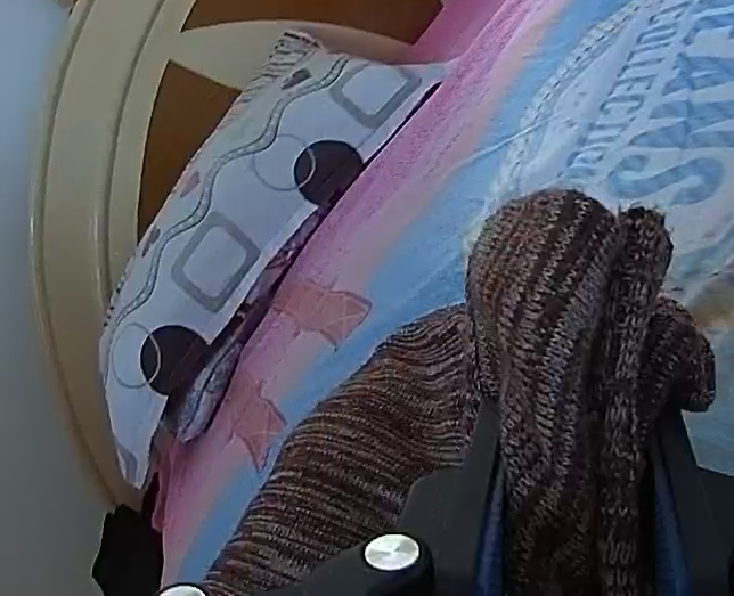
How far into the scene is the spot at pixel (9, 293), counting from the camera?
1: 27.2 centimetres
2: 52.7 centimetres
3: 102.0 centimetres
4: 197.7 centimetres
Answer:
3
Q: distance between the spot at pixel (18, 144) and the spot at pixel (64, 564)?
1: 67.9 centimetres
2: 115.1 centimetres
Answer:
1
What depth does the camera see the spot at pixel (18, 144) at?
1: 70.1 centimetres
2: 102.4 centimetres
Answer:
2
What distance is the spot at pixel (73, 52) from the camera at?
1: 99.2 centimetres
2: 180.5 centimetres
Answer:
1
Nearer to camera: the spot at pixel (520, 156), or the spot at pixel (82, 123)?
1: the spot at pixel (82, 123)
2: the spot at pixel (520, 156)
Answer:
2
